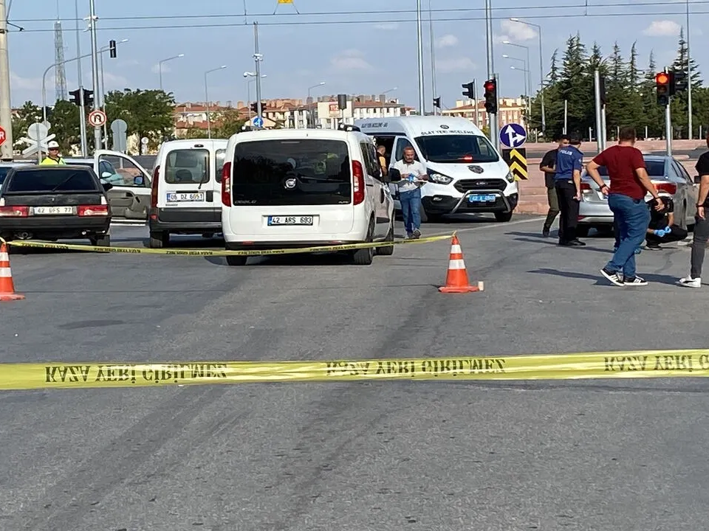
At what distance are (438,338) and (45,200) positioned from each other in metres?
11.0

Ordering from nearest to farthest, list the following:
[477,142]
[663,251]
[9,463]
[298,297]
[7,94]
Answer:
[9,463]
[298,297]
[663,251]
[477,142]
[7,94]

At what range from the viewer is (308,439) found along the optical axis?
6.63 meters

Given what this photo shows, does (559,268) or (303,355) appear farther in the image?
(559,268)

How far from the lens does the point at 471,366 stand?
8.45 m

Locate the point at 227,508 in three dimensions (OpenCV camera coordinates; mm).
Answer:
(-523, 999, 5340)

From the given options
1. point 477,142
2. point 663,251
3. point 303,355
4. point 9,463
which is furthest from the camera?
point 477,142

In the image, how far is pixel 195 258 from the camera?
18423 mm

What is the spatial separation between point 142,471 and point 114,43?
53.2 m

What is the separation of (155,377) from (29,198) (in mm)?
11917

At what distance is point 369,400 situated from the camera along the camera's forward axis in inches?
299

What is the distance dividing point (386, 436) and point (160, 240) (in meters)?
14.0

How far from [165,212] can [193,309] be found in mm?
7799

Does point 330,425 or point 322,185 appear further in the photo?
point 322,185

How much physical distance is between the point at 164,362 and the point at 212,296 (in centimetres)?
425

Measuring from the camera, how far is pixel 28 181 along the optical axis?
19956 millimetres

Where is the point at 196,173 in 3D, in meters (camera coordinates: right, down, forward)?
(-2.44, -1.42, 20.13)

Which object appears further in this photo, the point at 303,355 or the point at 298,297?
the point at 298,297

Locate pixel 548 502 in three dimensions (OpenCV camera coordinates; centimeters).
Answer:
(80, 98, 539)

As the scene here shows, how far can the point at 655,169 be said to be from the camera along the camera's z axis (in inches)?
833

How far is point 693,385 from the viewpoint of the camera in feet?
26.1

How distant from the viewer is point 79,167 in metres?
20.3

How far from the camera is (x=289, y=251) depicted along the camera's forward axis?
1581cm
